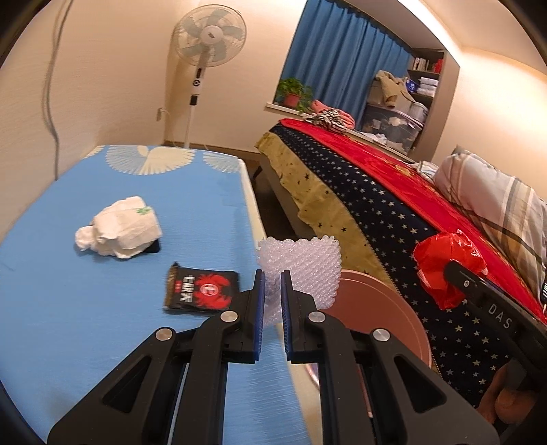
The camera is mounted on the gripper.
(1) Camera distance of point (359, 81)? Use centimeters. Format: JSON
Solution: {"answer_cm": 196.7}
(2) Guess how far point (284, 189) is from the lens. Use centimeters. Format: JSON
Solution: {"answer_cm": 87.6}
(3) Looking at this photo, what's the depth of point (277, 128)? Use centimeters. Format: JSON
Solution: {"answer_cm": 110.4}
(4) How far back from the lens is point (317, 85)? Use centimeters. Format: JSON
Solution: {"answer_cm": 194.7}
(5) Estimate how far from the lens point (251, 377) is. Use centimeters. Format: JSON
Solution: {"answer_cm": 15.2}
